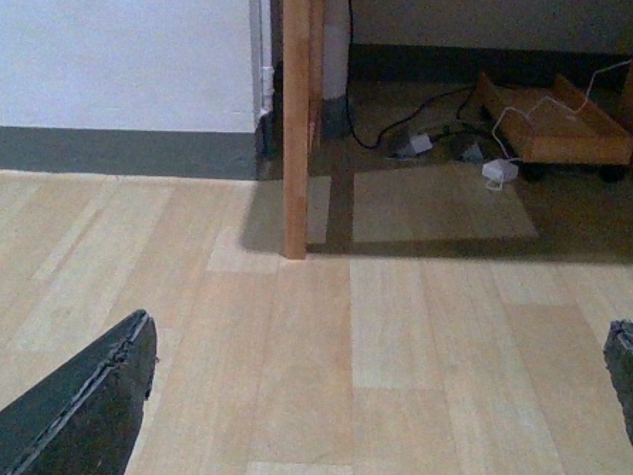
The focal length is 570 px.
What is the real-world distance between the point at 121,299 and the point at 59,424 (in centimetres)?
87.9

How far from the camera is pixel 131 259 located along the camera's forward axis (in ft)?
3.267

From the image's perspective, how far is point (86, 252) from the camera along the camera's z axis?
39.70 inches

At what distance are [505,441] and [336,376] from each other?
23.0 cm

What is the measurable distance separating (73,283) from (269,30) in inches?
24.37

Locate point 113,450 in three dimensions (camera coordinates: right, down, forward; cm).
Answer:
(-3.0, 3.2, 8.6)

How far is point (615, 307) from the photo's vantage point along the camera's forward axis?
0.906 meters

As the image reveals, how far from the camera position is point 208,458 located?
670 mm

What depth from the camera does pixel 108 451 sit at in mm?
85

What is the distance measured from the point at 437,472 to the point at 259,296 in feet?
1.283

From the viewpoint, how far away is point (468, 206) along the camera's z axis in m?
1.160

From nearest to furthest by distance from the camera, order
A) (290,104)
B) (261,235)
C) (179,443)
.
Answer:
(179,443)
(290,104)
(261,235)

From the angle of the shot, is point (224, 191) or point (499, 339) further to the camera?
point (224, 191)

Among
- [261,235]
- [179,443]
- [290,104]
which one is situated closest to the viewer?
[179,443]

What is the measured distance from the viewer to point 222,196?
1.179 meters

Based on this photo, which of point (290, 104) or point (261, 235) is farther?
point (261, 235)

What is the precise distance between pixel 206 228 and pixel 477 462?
638 mm

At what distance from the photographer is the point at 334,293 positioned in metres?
0.928

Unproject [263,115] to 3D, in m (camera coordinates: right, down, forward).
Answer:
(-0.114, -0.265, 1.228)

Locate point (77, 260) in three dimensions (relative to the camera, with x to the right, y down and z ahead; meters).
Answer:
(-0.412, 0.040, 0.988)

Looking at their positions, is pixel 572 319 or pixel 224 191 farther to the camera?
pixel 224 191

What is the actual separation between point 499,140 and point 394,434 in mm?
947

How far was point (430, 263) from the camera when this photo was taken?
0.998 m
